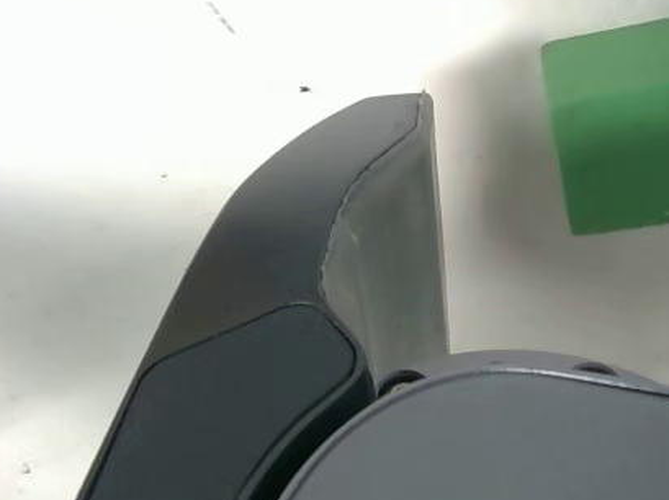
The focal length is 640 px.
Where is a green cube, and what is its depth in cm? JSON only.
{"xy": [638, 125], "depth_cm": 15.1}
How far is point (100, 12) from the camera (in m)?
0.193
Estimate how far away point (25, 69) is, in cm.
20.6
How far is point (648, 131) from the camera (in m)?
0.152
